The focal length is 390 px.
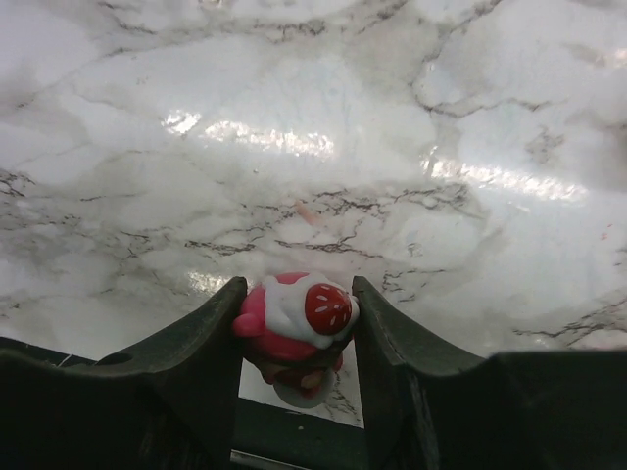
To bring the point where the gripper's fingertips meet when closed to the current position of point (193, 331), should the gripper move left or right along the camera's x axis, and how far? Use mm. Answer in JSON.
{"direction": "left", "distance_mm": 24}

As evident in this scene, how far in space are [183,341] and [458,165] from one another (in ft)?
0.435

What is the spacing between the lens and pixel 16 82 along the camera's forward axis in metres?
0.177

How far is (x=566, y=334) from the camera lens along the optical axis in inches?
6.59

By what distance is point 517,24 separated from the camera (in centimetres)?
16.0

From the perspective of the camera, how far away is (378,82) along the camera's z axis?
0.544ft

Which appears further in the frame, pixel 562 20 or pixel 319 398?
pixel 562 20

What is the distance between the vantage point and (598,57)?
15.9 cm

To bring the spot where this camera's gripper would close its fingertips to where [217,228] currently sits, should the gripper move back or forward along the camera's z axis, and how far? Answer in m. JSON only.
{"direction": "forward", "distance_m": 0.026}

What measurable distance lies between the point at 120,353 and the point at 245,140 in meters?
0.114

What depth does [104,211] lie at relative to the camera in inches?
7.00

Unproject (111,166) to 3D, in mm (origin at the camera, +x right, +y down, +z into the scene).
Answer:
(-95, -32, 176)

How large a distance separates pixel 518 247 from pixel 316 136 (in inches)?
3.95

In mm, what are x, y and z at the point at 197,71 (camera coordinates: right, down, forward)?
(-53, -74, 171)

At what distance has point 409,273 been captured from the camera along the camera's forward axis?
6.70 inches

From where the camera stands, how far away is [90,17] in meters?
0.172

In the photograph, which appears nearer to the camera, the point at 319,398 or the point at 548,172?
the point at 319,398

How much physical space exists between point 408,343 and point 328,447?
0.118m

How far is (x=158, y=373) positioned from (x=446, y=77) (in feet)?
0.519

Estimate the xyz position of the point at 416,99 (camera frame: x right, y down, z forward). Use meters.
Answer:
(0.043, -0.059, 0.165)

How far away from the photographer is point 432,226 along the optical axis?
0.552ft

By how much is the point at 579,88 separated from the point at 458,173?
6.1 centimetres

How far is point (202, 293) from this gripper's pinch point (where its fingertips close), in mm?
55

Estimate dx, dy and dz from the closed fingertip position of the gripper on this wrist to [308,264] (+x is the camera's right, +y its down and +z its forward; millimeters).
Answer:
(2, -7, 24)

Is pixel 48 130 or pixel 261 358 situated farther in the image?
pixel 48 130
